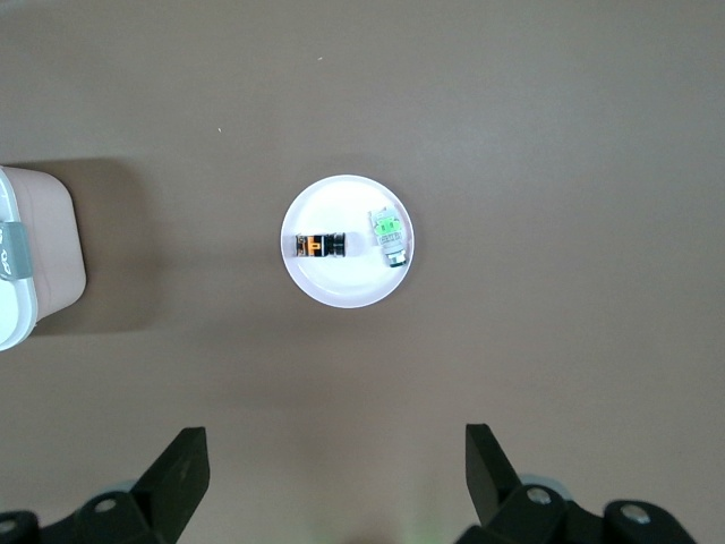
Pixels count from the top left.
the switch at (x=321, y=246) L-R distance from jaws - 44 mm to the left
Image up/down needed from the gripper's centerline for the switch at (x=321, y=246) - up
